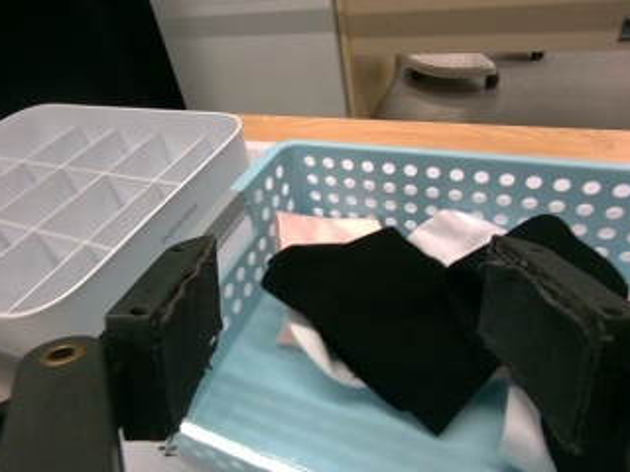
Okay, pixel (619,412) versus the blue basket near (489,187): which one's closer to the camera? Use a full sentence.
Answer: Of pixel (619,412) and the blue basket near (489,187), the lower depth value goes to pixel (619,412).
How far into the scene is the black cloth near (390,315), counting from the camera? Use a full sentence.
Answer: Seen from the camera, the black cloth near (390,315) lies at a depth of 23.7 cm.
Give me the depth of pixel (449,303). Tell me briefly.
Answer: The depth of pixel (449,303) is 23.1 cm.
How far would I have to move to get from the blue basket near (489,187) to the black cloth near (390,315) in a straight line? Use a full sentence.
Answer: The distance of the blue basket near (489,187) from the black cloth near (390,315) is about 10.6 cm.
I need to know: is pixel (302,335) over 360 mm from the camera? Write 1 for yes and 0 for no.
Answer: 0
